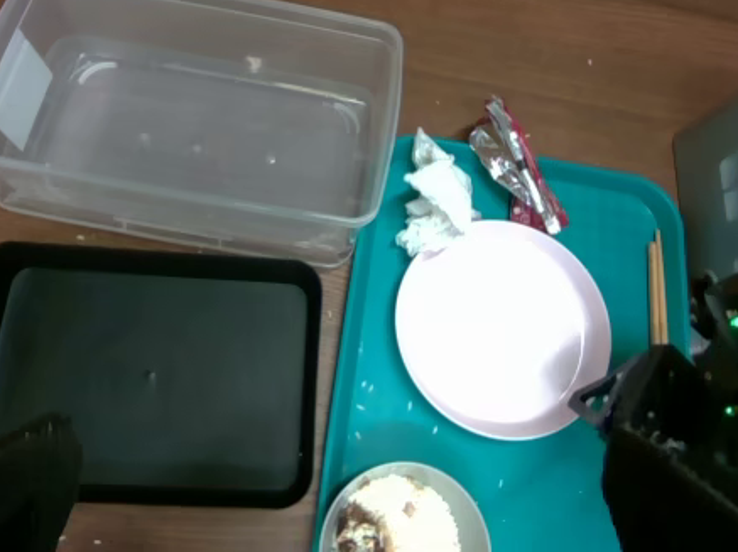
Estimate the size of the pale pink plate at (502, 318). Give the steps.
True size ≈ 17.7 cm
Edges: (453, 244), (560, 429)
Apparent size = √((560 - 453)² + (429 - 244)²) = 214 px
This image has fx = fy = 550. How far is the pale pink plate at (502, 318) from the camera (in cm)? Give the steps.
Distance = focal length · true size / apparent size = 550 · 17.7 / 214 = 45.5 cm
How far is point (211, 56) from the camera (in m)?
0.52
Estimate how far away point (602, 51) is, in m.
0.60
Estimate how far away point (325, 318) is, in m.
0.47
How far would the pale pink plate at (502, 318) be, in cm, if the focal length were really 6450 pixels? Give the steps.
Distance = focal length · true size / apparent size = 6450 · 17.7 / 214 = 533.5 cm
